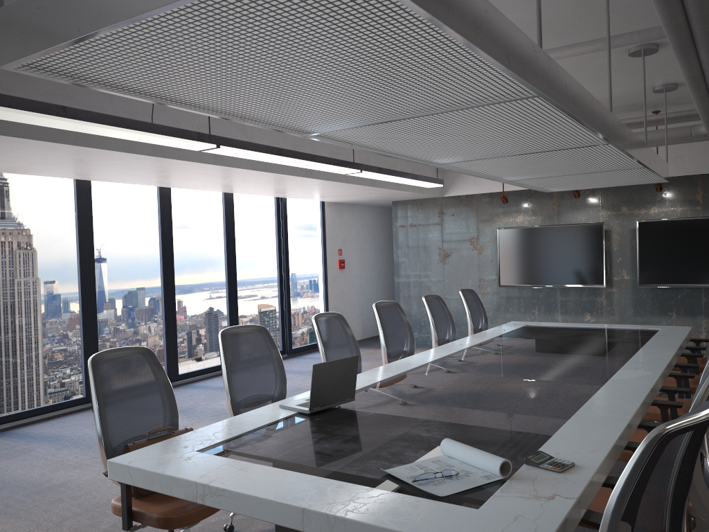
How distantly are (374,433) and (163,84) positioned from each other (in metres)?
1.84

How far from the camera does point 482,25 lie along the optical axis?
209 centimetres

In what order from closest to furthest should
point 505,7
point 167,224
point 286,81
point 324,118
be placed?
point 286,81, point 324,118, point 505,7, point 167,224

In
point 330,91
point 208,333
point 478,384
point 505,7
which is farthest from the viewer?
point 208,333

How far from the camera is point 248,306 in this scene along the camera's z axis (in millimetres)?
9180

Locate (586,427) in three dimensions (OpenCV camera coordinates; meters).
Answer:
(1.11, 0.77, 2.96)

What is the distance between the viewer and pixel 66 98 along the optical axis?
4.70 m

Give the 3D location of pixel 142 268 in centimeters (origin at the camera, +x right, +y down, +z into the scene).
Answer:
(-263, 3, 760)

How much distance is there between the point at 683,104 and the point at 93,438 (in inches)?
305

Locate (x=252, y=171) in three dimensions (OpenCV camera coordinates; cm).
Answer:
(-109, -101, 653)

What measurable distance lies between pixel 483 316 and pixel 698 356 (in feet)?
8.10

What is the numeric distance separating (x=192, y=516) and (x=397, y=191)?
22.7ft

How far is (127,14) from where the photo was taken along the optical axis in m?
1.70

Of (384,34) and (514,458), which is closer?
(384,34)

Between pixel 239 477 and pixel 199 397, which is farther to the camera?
pixel 199 397

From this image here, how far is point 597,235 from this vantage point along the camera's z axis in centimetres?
899

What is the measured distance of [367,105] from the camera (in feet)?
9.42

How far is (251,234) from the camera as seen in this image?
9281 mm

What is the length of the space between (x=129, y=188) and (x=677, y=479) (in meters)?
6.89

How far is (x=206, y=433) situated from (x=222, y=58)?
1.85 meters

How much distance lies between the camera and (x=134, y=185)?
7.53 m

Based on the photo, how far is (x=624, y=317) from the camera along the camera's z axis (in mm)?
8947

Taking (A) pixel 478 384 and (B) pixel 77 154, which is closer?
(A) pixel 478 384
